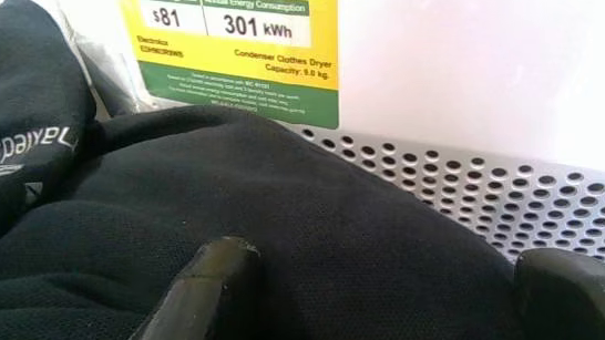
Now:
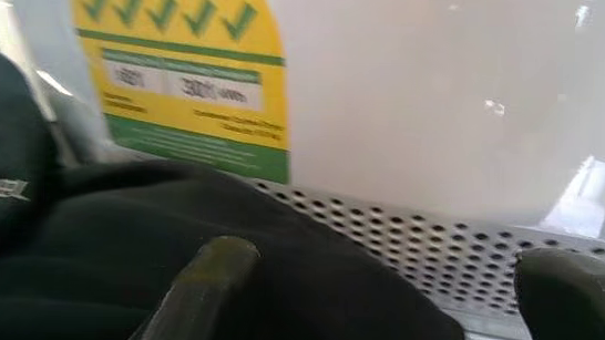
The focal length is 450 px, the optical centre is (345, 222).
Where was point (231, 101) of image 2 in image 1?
[275, 37]
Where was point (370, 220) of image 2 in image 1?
[424, 166]
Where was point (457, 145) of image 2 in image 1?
[527, 74]
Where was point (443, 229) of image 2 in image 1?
[505, 173]
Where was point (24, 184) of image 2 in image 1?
[65, 130]
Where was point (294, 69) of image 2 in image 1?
out of view
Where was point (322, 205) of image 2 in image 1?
[373, 151]
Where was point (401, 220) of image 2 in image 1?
[459, 165]
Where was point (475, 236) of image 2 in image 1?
[540, 180]
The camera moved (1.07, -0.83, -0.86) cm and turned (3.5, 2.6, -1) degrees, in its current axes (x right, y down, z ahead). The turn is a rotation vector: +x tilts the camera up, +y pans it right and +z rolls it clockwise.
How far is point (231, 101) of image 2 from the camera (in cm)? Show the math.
Match in image 1: (275, 37)
Lens distortion: small
With the camera's turn undone = (275, 37) rotated by (-3.5, -2.6, 1) degrees = (259, 66)
Parallax in y = 66 - 101 = -35 px
Pixels from centre = 66 - 222 = -156 px
Depth = (focal length * move down - pixels from centre * move ahead) / parallax = (450 * (-0.83) - (-156) * (-0.86)) / (-35) = (-373.5 - 134.16) / (-35) = -507.66 / (-35) = 14.5 cm
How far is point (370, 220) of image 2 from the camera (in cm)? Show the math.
Match in image 1: (424, 166)
Lens distortion: small
With the camera's turn undone = (424, 166) rotated by (-3.5, -2.6, 1) degrees = (403, 195)
Parallax in x = 403 - 370 = 33 px
Pixels from centre = 403 - 345 = 58 px
Depth = (focal length * move right - pixels from centre * move ahead) / parallax = (450 * 1.07 - 58 * (-0.86)) / 33 = (481.5 - (-49.88)) / 33 = 531.38 / 33 = 16.1 cm
